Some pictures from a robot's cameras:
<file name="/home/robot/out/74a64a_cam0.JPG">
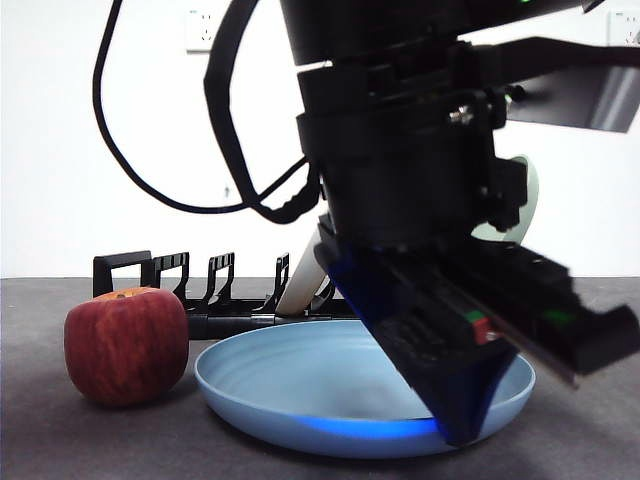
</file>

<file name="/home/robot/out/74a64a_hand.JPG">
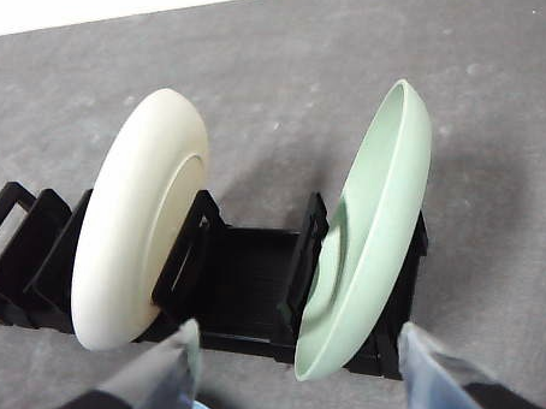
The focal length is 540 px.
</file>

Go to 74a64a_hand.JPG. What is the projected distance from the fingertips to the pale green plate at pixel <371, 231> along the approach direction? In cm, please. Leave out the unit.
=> 12
